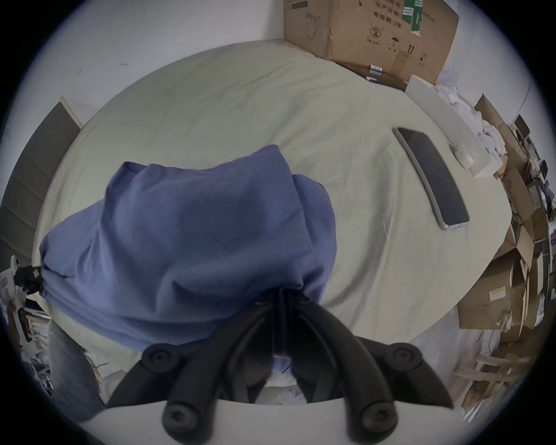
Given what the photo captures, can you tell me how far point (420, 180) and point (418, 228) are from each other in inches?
2.62

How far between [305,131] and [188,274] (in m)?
0.176

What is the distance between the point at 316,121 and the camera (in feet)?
0.559

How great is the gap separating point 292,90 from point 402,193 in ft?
0.702

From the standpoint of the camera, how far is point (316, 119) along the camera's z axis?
17.2 centimetres

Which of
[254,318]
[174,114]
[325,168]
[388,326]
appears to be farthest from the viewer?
[174,114]

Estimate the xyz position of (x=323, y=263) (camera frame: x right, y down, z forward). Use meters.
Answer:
(0.031, 0.027, 0.106)

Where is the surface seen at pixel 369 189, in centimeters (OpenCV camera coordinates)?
(8.5, -3.1, 13.6)

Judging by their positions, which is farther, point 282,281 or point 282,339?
point 282,281

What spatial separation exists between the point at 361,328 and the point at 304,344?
0.190 feet

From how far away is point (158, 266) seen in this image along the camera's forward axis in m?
0.107

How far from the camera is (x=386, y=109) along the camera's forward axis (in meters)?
0.197

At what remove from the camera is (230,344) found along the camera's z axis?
5.3 centimetres

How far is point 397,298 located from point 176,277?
0.571 feet

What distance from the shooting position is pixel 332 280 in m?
0.109

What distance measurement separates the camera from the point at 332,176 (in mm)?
140

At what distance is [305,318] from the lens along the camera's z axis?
0.071m

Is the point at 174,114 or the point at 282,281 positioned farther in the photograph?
the point at 174,114

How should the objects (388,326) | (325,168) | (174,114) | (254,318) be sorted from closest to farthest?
(254,318), (388,326), (325,168), (174,114)

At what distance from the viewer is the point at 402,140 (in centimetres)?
16.5

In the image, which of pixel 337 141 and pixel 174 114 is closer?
pixel 337 141

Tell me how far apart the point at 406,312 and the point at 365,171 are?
0.452 ft

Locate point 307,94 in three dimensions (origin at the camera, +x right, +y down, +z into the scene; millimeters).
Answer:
(45, -196, 198)
